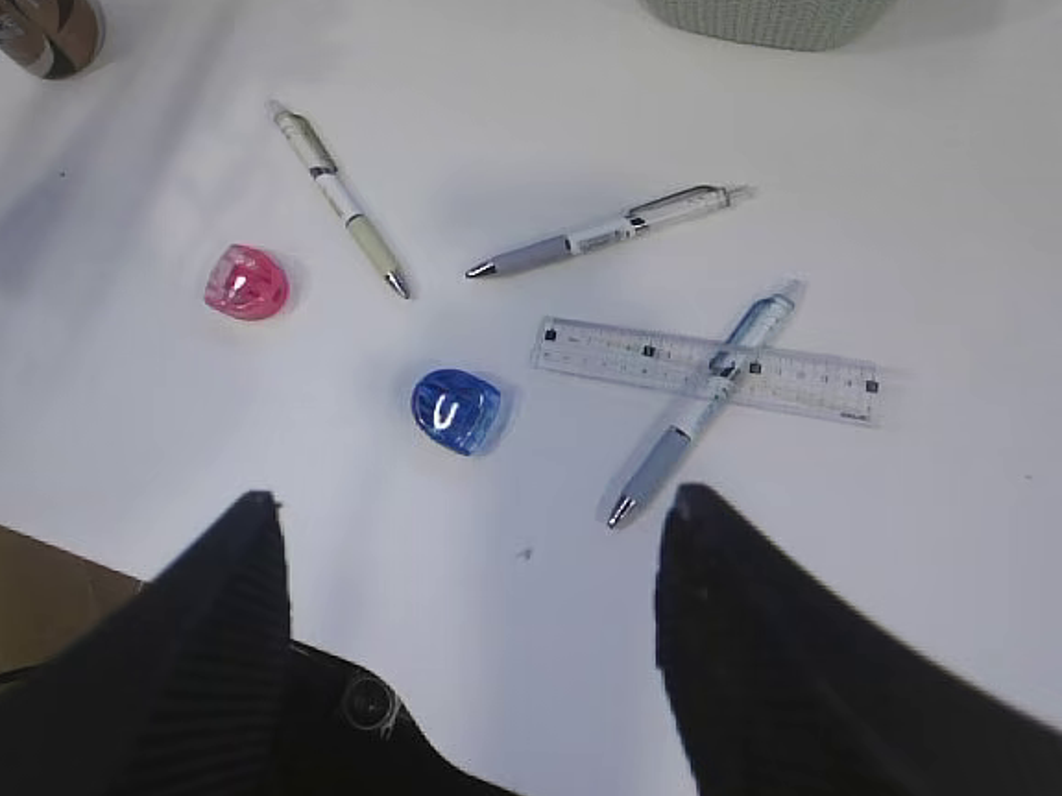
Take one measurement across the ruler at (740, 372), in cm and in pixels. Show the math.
True span ≈ 16.1 cm
Opposite edges: (538, 339), (880, 396)
Span in the image = √((880 − 538)² + (396 − 339)²) = 347 px
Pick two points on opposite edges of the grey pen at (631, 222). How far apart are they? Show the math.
True span ≈ 15.0 cm
Opposite edges: (466, 275), (746, 186)
Span in the image = √((746 − 466)² + (275 − 186)²) = 294 px
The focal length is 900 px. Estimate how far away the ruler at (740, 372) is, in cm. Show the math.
Distance = focal length × true span ÷ span in the image = 900 × 16.1 ÷ 347 = 41.8 cm
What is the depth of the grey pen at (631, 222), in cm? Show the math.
Distance = focal length × true span ÷ span in the image = 900 × 15.0 ÷ 294 = 45.9 cm
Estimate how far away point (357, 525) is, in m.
0.45
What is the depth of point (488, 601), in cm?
42.3
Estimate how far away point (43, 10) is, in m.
0.51
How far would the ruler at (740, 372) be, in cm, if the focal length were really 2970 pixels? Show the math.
Distance = focal length × true span ÷ span in the image = 2970 × 16.1 ÷ 347 = 137.8 cm
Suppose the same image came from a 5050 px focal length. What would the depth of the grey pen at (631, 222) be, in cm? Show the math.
Distance = focal length × true span ÷ span in the image = 5050 × 15.0 ÷ 294 = 257.7 cm
